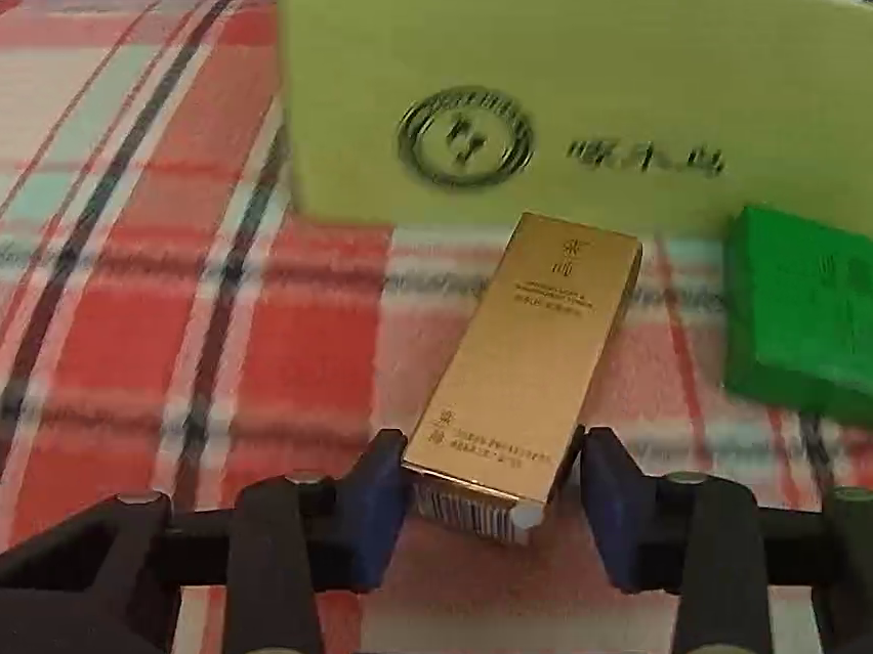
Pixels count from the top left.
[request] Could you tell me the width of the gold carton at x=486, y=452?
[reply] 0.027 metres.
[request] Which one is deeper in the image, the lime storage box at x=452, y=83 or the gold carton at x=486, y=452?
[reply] The lime storage box.
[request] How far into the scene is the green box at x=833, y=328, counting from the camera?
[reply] 0.184 metres.
